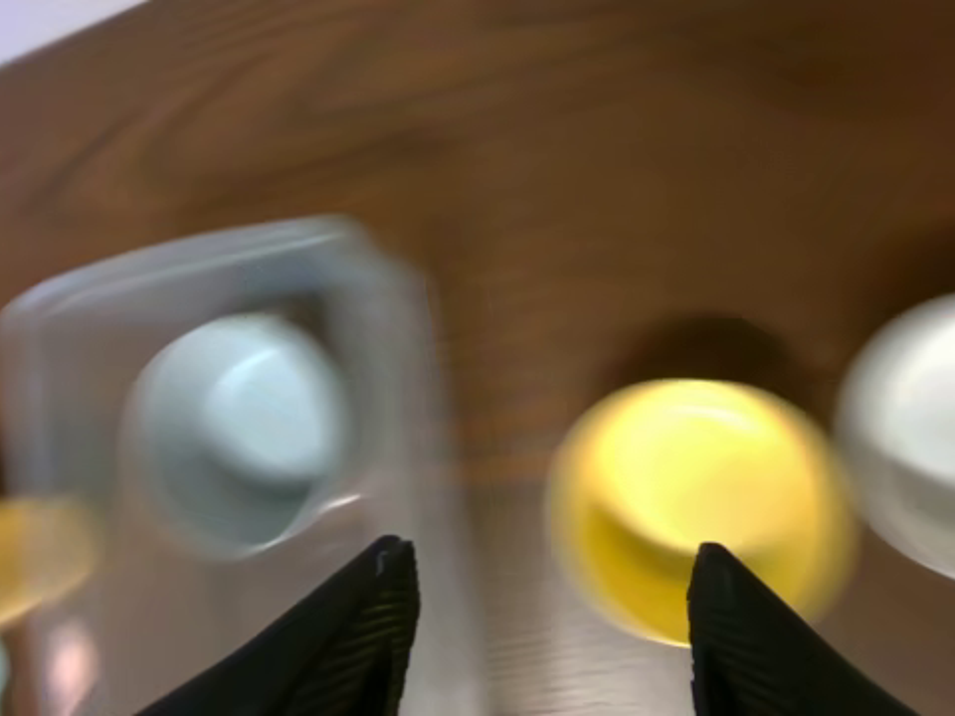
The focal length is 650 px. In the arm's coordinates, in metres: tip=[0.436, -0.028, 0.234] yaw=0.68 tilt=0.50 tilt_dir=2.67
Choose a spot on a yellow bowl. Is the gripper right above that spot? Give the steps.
Yellow bowl: pixel (695, 460)
Where the gripper would land: (648, 437)
Gap right in the picture ~ 0.023 m
Gap up in the picture ~ -0.011 m
Picture right, in the arm's axes = (cos(yaw), sin(yaw)) = (cos(0.68), sin(0.68)) = (0.778, 0.629)
Picture up, in the arm's axes = (-sin(yaw), cos(yaw)) = (-0.629, 0.778)
Move = gap right * picture right + gap up * picture up = 0.023 * (0.778, 0.629) + (-0.011) * (-0.629, 0.778) = (0.025, 0.006) m
Target = tip + move = (0.436, -0.028) + (0.025, 0.006) = (0.461, -0.022) m
Distance to move = sqrt(0.025**2 + 0.006**2) = 0.026 m
Lined up (within 0.02 m)? 0.026 >= 0.02, so no
